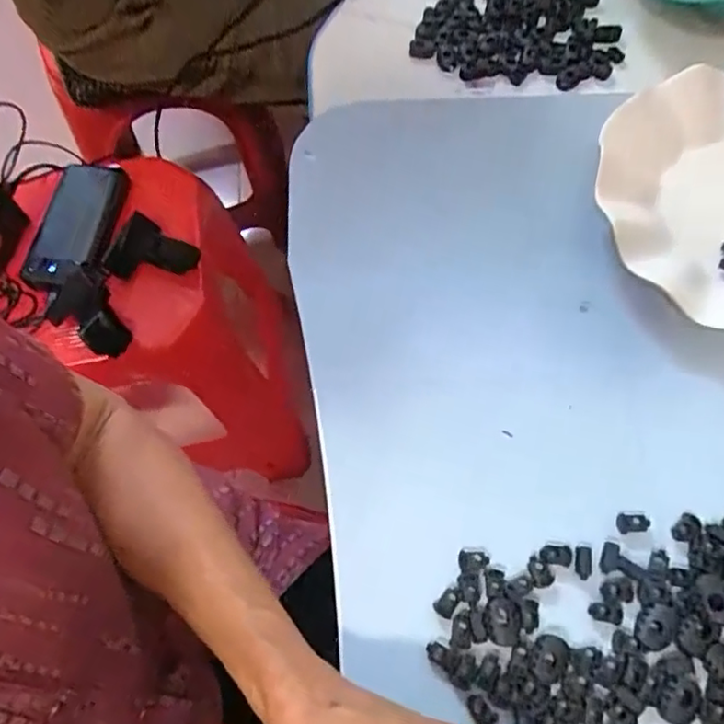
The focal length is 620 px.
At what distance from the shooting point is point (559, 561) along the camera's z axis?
0.32 meters

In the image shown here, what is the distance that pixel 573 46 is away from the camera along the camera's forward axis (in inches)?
20.81

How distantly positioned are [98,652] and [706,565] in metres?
0.32

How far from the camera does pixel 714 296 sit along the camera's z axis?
35.6 cm

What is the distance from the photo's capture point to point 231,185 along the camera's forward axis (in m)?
1.47

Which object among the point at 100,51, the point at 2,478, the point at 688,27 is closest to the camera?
the point at 2,478

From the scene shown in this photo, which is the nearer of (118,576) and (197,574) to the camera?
(197,574)

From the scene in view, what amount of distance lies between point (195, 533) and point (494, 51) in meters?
0.47

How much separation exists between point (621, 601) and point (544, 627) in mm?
41

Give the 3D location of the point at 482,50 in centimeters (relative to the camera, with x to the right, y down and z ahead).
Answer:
(10.8, -27.9, 55.0)

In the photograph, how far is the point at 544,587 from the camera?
31.0 centimetres

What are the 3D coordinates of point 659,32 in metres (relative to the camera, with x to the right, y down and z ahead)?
(0.264, -0.293, 0.547)

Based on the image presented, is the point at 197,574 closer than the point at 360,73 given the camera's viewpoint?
Yes

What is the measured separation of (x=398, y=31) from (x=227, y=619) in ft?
1.70

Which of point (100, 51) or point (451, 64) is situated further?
point (100, 51)

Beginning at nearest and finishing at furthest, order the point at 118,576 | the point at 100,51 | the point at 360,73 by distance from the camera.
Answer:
the point at 118,576 < the point at 360,73 < the point at 100,51

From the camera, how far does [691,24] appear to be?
523mm

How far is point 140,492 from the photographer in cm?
33.4

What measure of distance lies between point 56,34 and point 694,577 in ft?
2.75

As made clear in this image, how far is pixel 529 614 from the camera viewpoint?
30.5 centimetres

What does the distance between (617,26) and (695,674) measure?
0.53 m

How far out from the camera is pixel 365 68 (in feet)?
2.07

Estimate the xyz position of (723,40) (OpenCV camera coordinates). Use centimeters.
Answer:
(31.0, -27.6, 52.8)
